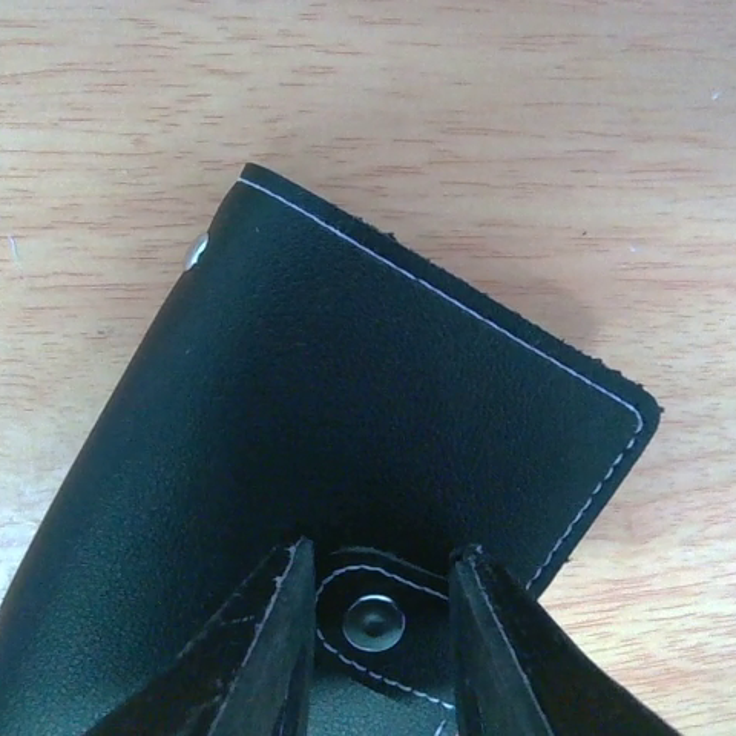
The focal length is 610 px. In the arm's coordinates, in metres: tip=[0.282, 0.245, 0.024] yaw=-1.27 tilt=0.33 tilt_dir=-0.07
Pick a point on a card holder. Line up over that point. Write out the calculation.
Card holder: pixel (351, 399)
Spot straight below the gripper: (380, 575)
Offset right in the image ≈ -0.004 m
Offset up in the image ≈ 0.028 m
Image right, in the arm's axes = (cos(yaw), sin(yaw)) = (cos(-1.27), sin(-1.27)) = (0.296, -0.955)
Image up, in the arm's axes = (-sin(yaw), cos(yaw)) = (0.955, 0.296)
Move = offset right × image right + offset up × image up = -0.004 × (0.296, -0.955) + 0.028 × (0.955, 0.296) = (0.026, 0.012) m
Goal = tip + move = (0.282, 0.245) + (0.026, 0.012) = (0.308, 0.257) m
Distance to move = √(0.026² + 0.012²) = 0.029 m
Lined up already (within 0.02 m)? 0.029 ≥ 0.02, so no
